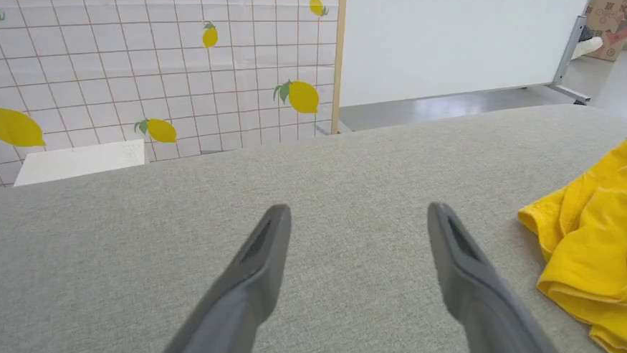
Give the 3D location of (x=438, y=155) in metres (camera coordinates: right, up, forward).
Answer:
(0.132, 0.023, 0.361)

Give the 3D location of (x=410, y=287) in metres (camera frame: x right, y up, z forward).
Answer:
(0.061, -0.070, 0.213)

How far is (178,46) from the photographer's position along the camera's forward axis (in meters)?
0.735

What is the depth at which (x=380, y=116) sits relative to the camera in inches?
49.51

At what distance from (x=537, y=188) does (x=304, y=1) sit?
64.7cm

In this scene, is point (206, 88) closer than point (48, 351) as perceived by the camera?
No

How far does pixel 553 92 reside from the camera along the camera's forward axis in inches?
59.98

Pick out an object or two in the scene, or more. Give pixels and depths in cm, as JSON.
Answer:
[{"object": "lemon-print wall", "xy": [103, 53], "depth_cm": 69.6}]

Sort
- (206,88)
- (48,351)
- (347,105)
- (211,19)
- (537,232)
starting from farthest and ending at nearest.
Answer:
1. (347,105)
2. (206,88)
3. (211,19)
4. (537,232)
5. (48,351)

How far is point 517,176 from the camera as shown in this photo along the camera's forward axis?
327 mm

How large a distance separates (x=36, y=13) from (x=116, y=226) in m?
0.585

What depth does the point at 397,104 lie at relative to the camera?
1.261 meters

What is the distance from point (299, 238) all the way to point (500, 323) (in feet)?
0.629

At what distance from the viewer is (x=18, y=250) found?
0.791 ft

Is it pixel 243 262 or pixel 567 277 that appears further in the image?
pixel 567 277

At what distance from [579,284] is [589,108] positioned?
48.2cm

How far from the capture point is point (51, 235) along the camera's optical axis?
0.254 meters

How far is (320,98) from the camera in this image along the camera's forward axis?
0.918 meters
